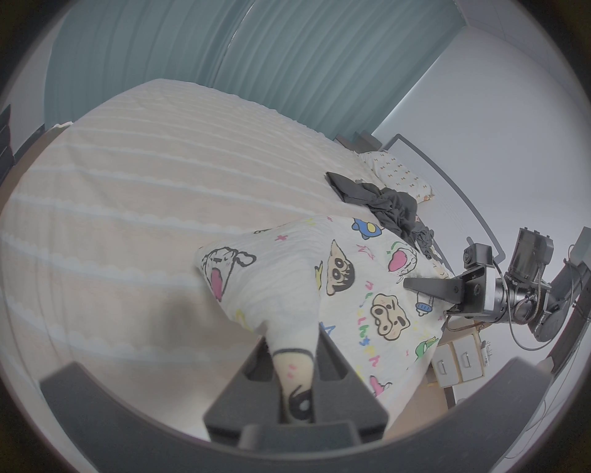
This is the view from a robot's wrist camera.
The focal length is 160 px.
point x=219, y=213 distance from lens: 228 millimetres
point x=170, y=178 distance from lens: 214 millimetres
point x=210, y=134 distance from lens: 348 millimetres
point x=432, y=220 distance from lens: 1072 millimetres
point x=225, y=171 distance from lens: 292 millimetres
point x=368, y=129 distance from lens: 1557 millimetres
